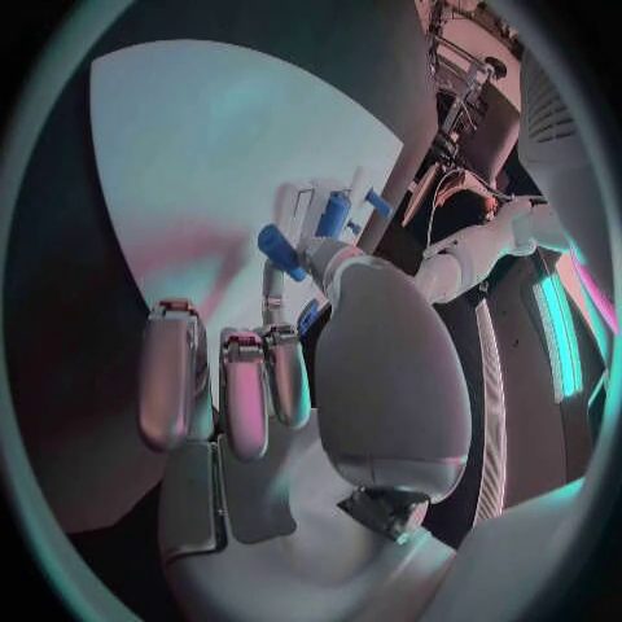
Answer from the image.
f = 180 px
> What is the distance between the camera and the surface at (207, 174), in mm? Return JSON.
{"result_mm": 72}
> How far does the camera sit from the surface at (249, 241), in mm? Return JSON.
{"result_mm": 127}
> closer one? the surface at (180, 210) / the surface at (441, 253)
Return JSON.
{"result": "surface at (180, 210)"}
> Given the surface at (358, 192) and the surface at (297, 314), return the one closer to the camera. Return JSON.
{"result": "surface at (358, 192)"}
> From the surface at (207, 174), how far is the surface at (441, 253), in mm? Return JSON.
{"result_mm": 444}
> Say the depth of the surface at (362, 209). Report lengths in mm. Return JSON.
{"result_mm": 264}
